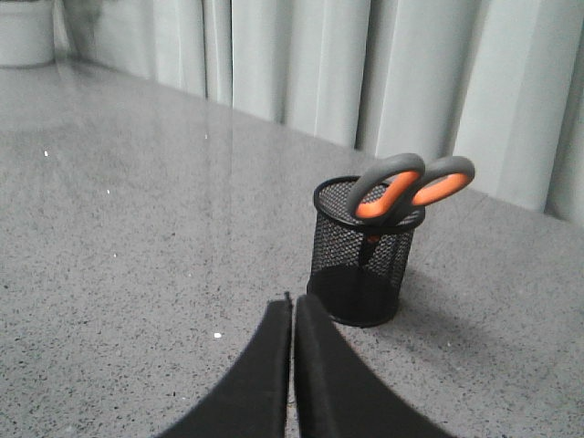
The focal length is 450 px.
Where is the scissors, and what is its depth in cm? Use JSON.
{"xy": [411, 192], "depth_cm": 29.0}
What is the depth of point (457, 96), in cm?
63.3
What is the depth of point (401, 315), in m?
0.389
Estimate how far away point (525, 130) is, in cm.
56.0
